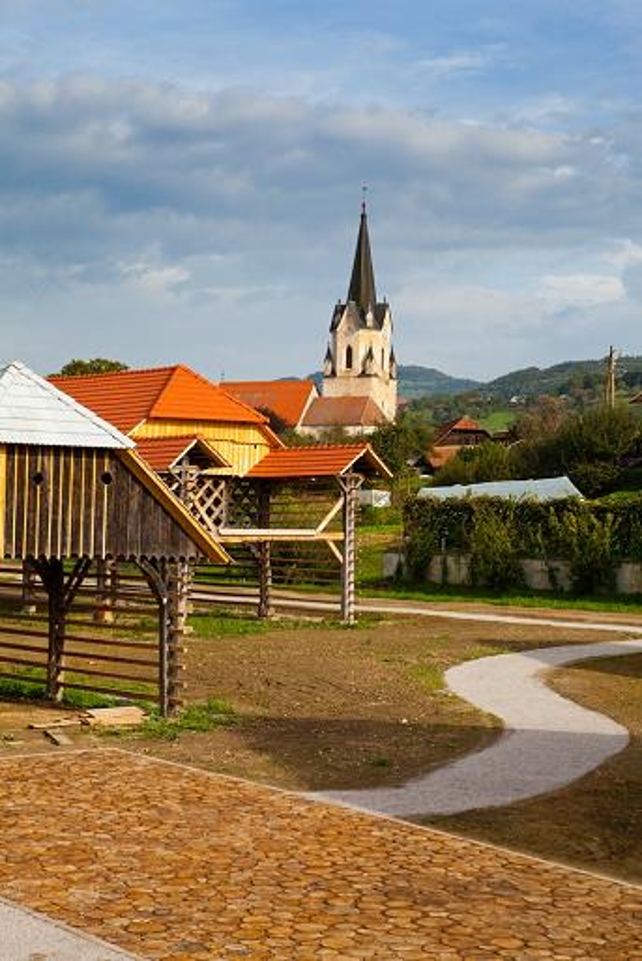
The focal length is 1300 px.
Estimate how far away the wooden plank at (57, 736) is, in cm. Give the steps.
Edges: (43, 730), (72, 745)
Physical size ≈ 38.2 cm
Size in pixels = √((72 - 43)² + (745 - 730)²) = 33 px
Depth = focal length × physical size / size in pixels = 1300 × 38.2 / 33 = 1504.8 cm
